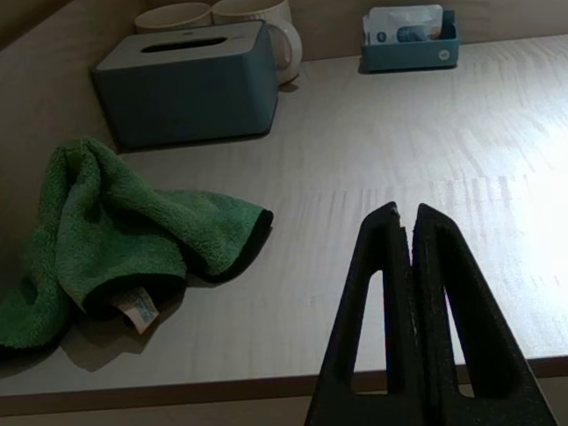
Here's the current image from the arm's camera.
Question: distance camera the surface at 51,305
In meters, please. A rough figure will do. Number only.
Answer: 0.38

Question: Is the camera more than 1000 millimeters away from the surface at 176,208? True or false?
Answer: False

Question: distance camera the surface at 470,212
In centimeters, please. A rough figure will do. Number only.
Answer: 44

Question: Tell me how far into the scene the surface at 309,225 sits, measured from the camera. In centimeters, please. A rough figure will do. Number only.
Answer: 47

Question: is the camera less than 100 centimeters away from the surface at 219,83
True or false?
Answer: True

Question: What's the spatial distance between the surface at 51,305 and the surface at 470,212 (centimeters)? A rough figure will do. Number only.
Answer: 31

